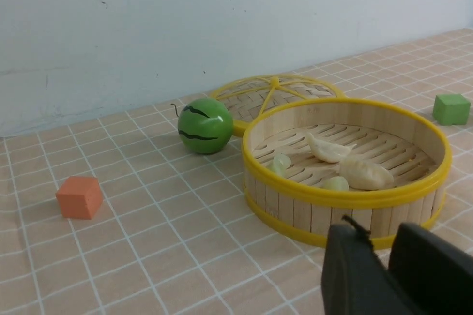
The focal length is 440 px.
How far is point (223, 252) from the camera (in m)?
0.43
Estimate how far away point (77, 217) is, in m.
0.50
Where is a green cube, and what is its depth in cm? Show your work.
Location: (451, 105)
Endpoints: (451, 94), (451, 124)
Size in pixels = 124 - 94 = 30 px
True size ~ 4.2 cm
Distance = focal length * true size / size in pixels = 440 * 4.2 / 30 = 61.6 cm
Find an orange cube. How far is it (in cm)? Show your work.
Location: (79, 193)
Endpoints: (55, 196), (103, 199)
Size in pixels = sqrt((103 - 55)**2 + (199 - 196)**2) = 48 px
True size ~ 5.4 cm
Distance = focal length * true size / size in pixels = 440 * 5.4 / 48 = 49.5 cm
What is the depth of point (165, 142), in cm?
64.1
